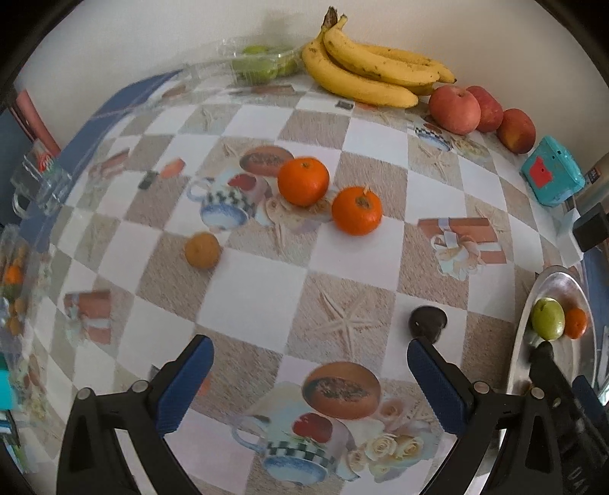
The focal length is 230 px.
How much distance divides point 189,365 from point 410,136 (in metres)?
0.286

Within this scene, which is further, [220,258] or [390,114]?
[390,114]

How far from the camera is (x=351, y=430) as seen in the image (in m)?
0.128

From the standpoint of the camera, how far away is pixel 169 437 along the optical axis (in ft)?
0.390

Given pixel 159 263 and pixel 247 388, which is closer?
pixel 247 388

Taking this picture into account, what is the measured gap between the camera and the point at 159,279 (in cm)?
16.2

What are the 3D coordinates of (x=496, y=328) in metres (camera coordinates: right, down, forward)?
(0.163, 0.052, 0.150)

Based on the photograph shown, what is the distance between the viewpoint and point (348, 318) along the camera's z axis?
0.509 feet

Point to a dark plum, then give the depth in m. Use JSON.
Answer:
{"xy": [427, 320], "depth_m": 0.135}

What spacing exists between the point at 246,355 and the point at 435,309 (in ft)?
0.428

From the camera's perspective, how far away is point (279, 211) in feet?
0.601

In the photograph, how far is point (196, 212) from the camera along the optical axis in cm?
18.3

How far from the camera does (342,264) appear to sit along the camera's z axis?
0.168 m

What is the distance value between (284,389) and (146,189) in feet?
0.758

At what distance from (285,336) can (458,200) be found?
0.201m

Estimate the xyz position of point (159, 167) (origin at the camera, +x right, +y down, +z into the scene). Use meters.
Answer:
(-0.165, -0.112, 0.204)

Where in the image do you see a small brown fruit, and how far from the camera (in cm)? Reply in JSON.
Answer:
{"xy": [203, 250], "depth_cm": 14.9}

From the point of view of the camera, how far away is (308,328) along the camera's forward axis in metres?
0.153

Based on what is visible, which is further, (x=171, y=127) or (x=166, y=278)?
(x=171, y=127)
